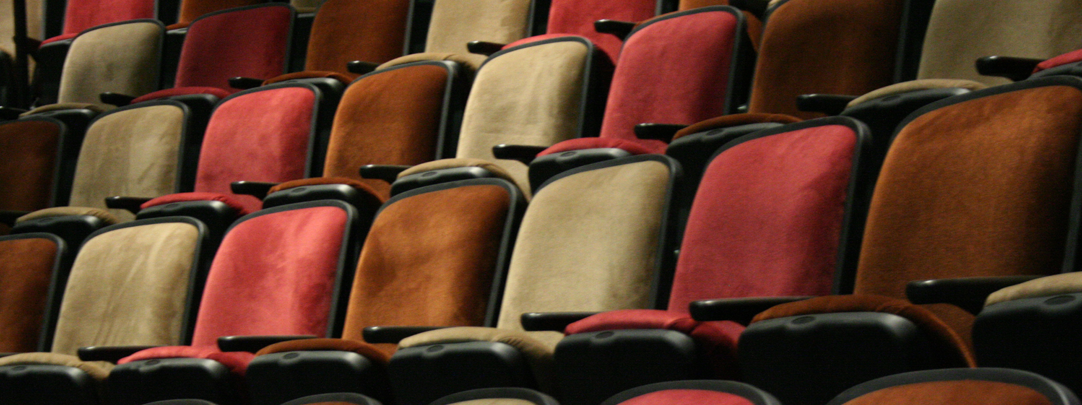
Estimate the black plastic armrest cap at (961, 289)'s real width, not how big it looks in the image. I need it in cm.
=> Approximately 5 centimetres.
